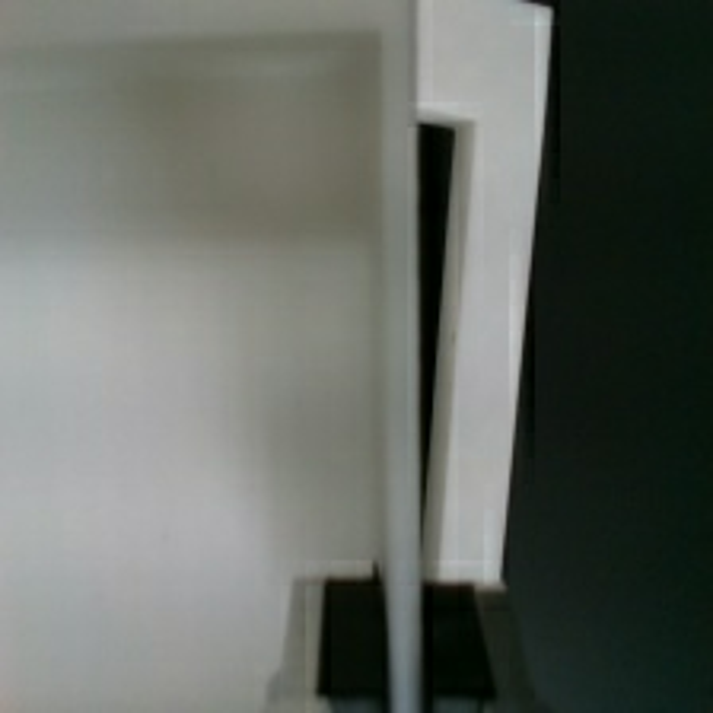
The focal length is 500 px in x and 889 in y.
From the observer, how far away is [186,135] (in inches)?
5.10

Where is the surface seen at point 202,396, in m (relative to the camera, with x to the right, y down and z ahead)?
(-0.043, 0.007, 0.136)

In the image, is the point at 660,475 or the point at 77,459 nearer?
the point at 77,459

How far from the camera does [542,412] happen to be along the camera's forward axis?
18.6 centimetres

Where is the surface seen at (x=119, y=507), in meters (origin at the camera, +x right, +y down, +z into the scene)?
(-0.067, 0.024, 0.140)

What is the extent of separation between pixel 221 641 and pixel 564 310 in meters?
0.132

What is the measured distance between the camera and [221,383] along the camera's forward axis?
0.136 metres

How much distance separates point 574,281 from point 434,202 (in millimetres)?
53

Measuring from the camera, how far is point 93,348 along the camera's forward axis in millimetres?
135

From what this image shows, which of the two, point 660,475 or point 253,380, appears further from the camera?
point 660,475

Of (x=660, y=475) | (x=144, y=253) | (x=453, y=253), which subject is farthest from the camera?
(x=660, y=475)

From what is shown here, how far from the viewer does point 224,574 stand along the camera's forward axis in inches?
5.56

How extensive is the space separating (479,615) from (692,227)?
14.5 cm

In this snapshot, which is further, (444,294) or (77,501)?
(444,294)

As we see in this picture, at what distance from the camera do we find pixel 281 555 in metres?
0.141

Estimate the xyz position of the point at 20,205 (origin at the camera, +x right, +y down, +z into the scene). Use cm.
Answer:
(-8.9, -2.1, 13.1)

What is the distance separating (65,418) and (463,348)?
113 mm

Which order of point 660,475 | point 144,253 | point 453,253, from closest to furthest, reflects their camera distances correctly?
point 144,253 < point 453,253 < point 660,475

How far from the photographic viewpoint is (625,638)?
19.8 cm

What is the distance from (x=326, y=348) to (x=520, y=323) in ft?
0.196

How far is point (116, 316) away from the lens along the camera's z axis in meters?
0.134

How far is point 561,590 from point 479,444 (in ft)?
0.218

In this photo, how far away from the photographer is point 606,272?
7.16 inches
